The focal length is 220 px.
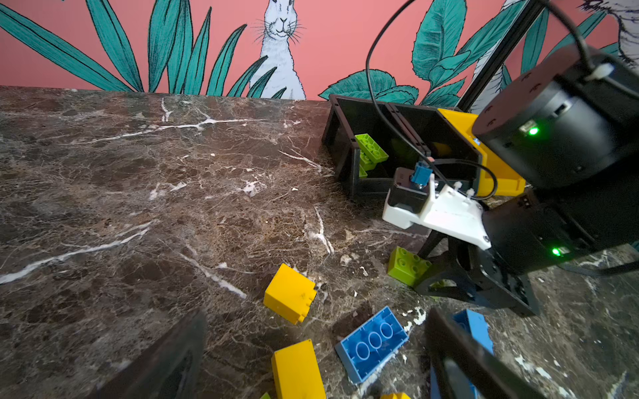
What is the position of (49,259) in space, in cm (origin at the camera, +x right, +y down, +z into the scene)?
(-24.8, 6.0, 21.1)

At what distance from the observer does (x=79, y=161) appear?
0.286 metres

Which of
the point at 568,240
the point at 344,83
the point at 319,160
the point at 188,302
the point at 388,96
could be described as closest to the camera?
the point at 568,240

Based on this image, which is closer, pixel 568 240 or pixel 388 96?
pixel 568 240

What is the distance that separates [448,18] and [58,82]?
0.833 metres

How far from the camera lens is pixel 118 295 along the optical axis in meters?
0.206

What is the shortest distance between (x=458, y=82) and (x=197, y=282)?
87.9 cm

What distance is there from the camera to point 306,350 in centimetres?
18.5

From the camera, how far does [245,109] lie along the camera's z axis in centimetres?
44.5

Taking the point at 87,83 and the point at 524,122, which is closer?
the point at 524,122

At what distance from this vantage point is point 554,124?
0.133 meters

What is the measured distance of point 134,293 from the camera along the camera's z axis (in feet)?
0.687

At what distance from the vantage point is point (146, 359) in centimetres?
6.7

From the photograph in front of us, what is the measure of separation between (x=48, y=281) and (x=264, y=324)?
19.6 centimetres

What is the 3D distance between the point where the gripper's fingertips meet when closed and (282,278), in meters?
0.130

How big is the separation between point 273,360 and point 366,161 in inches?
11.76

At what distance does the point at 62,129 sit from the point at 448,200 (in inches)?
19.61

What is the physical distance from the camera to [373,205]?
35.6 cm

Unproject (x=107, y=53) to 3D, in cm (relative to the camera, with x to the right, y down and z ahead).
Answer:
(-34.8, -22.0, 37.9)

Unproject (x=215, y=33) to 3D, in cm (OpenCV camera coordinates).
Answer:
(-18.0, -27.5, 41.6)

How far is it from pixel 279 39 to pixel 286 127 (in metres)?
0.177

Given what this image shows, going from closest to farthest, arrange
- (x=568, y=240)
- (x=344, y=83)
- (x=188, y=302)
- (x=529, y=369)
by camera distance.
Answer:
1. (x=568, y=240)
2. (x=188, y=302)
3. (x=529, y=369)
4. (x=344, y=83)

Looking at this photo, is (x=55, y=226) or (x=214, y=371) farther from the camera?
(x=55, y=226)

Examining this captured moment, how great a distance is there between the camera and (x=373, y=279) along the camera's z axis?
27.4cm

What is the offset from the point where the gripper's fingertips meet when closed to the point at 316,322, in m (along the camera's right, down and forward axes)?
(0.004, 0.074, 0.135)

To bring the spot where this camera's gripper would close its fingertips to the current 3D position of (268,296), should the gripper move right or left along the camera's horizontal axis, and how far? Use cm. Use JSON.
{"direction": "left", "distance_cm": 4.1}

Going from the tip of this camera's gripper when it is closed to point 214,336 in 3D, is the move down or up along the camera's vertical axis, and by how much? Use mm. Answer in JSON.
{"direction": "down", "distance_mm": 71}
